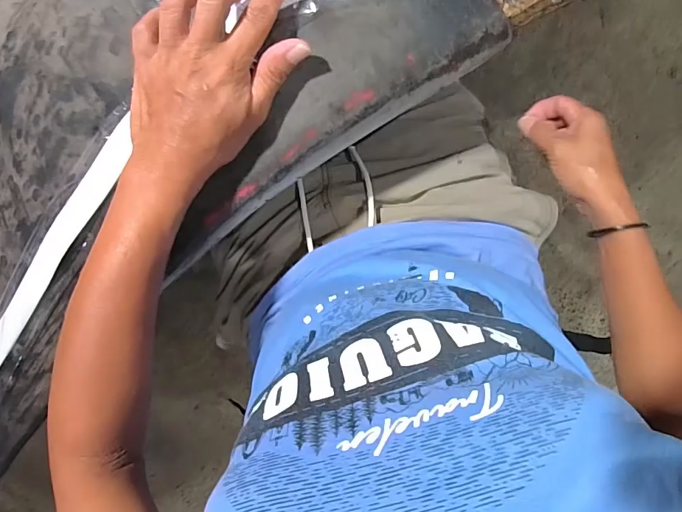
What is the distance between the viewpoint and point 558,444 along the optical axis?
174 millimetres

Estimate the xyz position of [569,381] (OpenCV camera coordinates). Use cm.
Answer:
(11.7, 6.6, 20.7)

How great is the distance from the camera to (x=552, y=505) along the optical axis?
15.2 cm

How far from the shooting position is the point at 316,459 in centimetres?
20.6

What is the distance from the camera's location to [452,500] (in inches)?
6.61

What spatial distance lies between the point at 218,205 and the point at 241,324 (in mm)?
190

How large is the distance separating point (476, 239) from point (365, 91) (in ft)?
0.62

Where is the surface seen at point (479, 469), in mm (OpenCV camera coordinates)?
(58, 94, 176)

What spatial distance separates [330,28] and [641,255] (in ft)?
1.02

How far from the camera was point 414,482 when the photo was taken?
0.591 ft

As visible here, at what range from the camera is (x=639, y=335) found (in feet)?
1.05

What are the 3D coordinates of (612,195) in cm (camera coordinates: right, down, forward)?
(22.8, -5.5, 33.4)

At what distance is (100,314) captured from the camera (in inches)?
10.39

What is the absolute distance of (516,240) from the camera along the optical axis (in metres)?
0.44

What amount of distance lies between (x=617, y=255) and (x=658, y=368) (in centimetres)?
10.7

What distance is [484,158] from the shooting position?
1.428 feet
